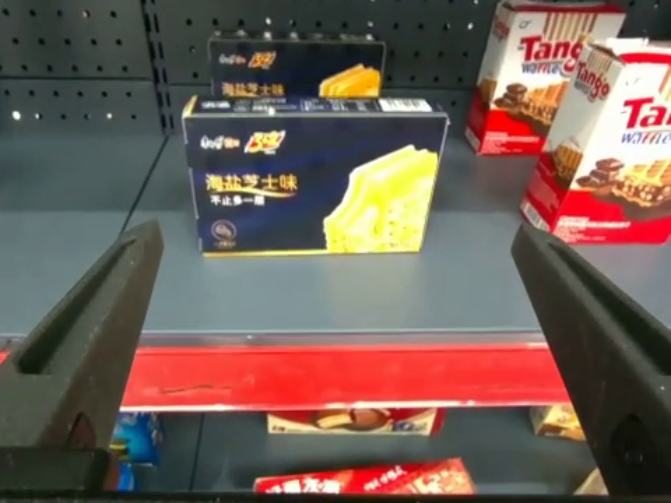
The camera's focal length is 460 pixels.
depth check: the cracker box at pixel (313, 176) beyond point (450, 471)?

No.

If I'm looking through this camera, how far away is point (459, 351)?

Around 26.9 centimeters.

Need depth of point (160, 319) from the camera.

Around 26.7 centimeters.

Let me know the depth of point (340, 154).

Around 27.9 centimeters.

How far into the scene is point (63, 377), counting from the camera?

Around 7.1 centimeters.

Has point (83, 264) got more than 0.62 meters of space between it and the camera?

No.

